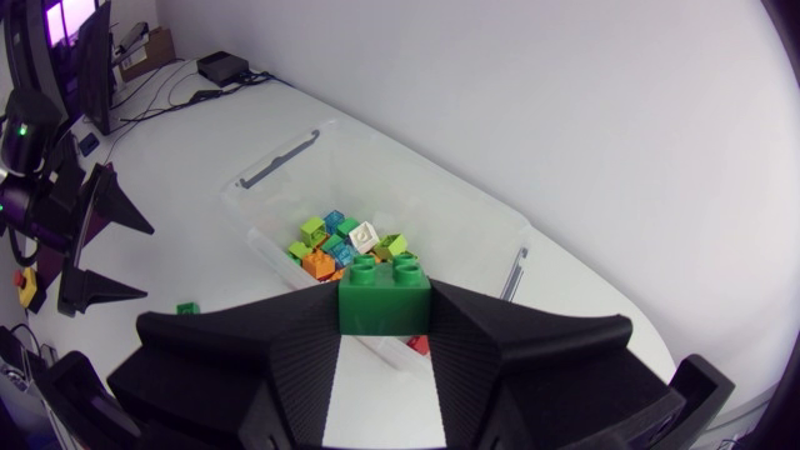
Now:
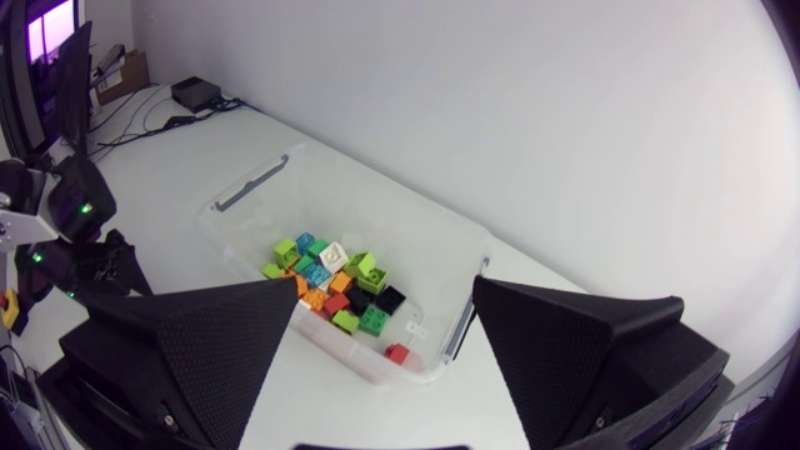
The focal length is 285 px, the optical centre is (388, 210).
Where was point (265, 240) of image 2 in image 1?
[292, 217]
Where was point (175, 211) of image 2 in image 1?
[199, 186]
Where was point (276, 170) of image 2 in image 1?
[306, 146]
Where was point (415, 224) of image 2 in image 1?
[452, 207]
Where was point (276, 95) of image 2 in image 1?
[307, 69]
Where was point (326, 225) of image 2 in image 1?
[357, 203]
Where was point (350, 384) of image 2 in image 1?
[372, 370]
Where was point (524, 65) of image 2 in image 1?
[567, 48]
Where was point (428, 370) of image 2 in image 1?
hidden
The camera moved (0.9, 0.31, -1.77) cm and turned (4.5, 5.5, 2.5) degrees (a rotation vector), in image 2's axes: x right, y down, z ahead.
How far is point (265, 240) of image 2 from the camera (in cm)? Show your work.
Match in image 1: (292, 217)
Lens distortion: too large to triangulate
Depth: about 36.5 cm
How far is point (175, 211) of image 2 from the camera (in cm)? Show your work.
Match in image 1: (199, 186)
Lens distortion: too large to triangulate
Depth: about 45.2 cm
